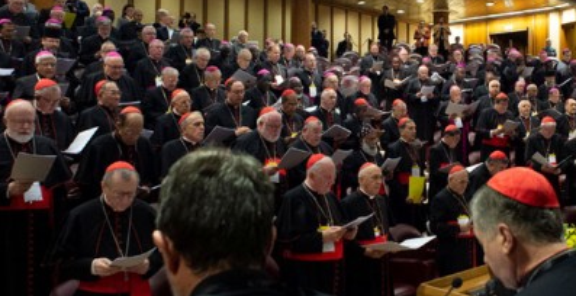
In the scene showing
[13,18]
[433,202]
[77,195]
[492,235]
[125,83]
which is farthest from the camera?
[13,18]

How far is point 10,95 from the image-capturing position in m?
7.72

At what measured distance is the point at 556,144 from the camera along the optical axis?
10189 millimetres

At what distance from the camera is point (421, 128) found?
1164 centimetres

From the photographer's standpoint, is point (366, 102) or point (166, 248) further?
point (366, 102)

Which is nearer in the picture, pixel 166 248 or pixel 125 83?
pixel 166 248

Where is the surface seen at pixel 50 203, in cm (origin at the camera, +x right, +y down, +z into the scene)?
(-186, 44, 534)

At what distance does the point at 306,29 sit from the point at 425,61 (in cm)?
457

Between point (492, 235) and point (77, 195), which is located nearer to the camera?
point (492, 235)

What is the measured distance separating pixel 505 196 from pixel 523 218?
0.08 metres

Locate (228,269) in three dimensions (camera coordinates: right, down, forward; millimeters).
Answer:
(-107, 223, 1204)

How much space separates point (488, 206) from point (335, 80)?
8252 mm

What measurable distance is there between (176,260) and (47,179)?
443cm

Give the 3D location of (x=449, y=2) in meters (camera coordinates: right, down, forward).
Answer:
(5.35, -4.86, 21.02)

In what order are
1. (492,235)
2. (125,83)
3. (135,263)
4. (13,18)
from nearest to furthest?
(492,235) < (135,263) < (125,83) < (13,18)

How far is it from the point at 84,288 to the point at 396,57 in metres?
9.65

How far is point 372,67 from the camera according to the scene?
12394mm

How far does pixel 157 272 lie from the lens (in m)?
4.77

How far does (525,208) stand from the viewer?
173cm

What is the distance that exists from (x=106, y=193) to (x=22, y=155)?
614 millimetres

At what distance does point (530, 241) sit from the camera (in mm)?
1724

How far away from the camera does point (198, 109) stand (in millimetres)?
9044

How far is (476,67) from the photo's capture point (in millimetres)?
13441
